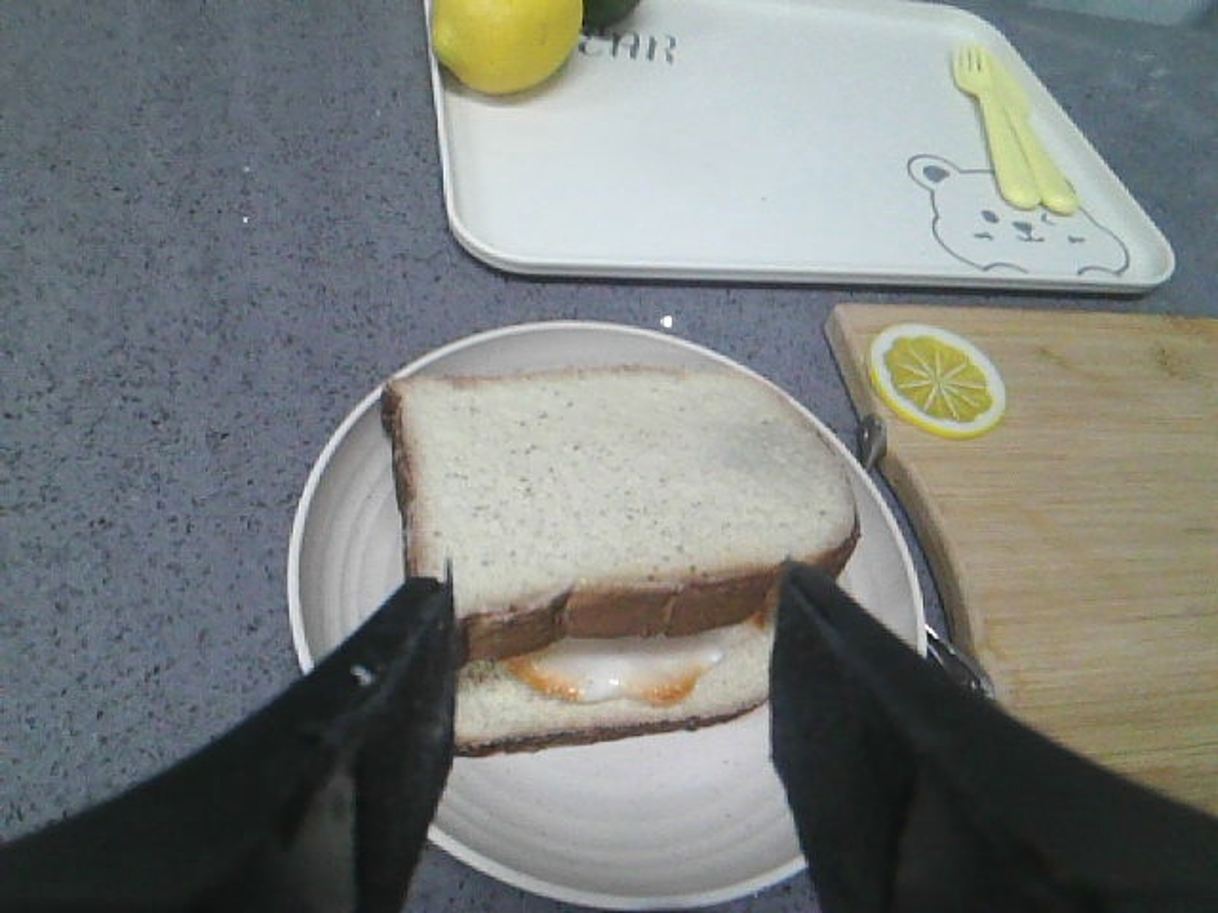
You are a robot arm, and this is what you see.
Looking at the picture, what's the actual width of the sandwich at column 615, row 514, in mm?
I'd estimate 135 millimeters.
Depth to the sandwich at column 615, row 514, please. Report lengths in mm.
Around 270 millimeters.
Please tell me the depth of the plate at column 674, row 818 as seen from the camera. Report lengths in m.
It's about 0.266 meters away.
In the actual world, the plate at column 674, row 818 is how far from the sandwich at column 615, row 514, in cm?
Best guess: 8.8 centimeters.
